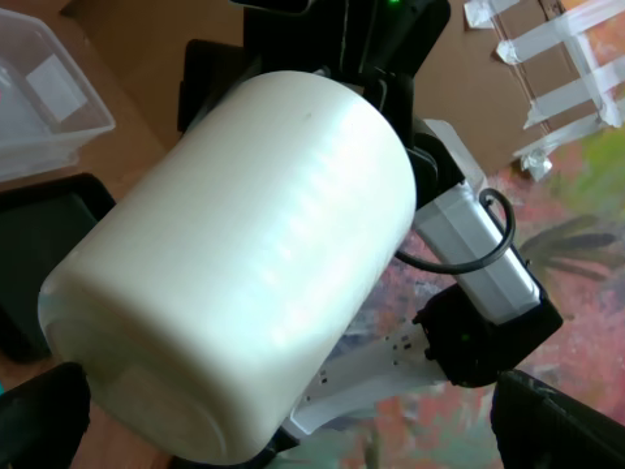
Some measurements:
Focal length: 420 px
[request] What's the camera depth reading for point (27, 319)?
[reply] Approximately 45.3 centimetres
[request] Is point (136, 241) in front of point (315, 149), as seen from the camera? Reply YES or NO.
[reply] YES
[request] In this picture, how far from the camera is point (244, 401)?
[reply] Approximately 7.7 centimetres
